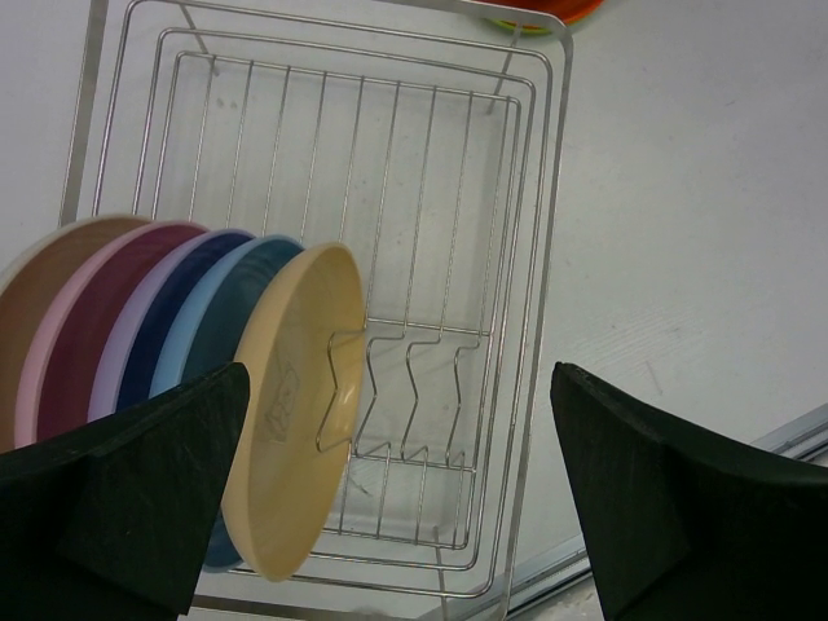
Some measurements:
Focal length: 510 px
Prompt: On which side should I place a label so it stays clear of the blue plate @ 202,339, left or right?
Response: Right.

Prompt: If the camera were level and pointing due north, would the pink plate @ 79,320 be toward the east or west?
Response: West.

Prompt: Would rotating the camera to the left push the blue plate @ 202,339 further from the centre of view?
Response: No.

